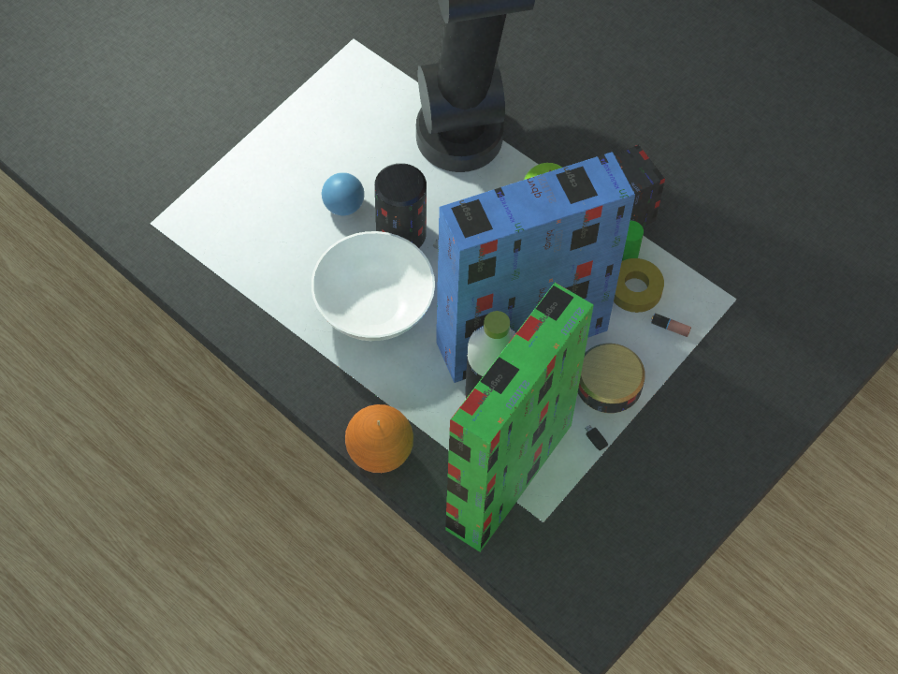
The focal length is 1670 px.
What's the camera's distance to the box @ (530, 250)? A rough figure will do.
Answer: 1.9 m.
Find the depth of the plug @ (596, 437). A rough figure will do.
Answer: Estimated at 2.1 m.
The battery @ (671, 325) — depth? A rough figure will do.
Answer: Roughly 2.1 m.
